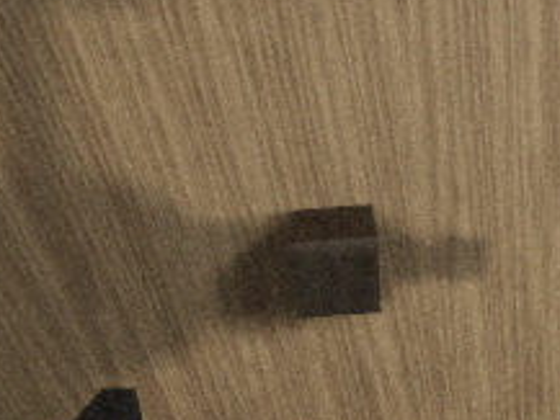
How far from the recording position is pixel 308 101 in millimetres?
185

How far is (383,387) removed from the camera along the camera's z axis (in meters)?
0.23

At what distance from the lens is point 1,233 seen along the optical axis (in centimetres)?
21.8

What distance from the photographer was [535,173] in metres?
0.18

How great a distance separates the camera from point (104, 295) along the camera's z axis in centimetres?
22.4

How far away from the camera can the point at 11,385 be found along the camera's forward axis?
24.8 centimetres

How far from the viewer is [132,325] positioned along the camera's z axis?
229 millimetres

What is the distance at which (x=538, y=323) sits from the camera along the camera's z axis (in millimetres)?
207

